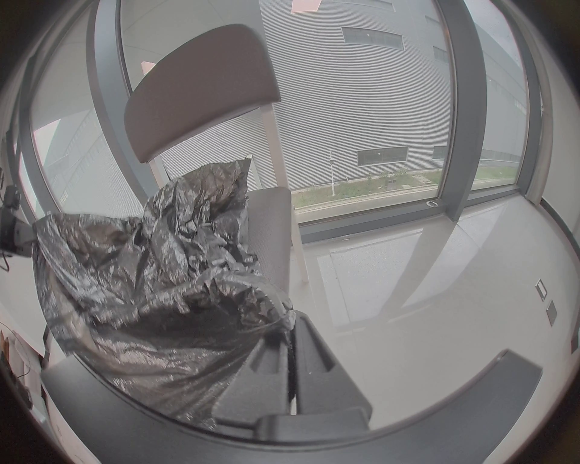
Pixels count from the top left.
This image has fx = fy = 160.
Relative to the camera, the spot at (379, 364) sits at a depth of 0.30 meters.
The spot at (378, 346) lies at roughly 0.34 meters from the camera.
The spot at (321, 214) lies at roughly 0.69 meters from the camera.
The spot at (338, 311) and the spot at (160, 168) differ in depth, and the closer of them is the spot at (160, 168).
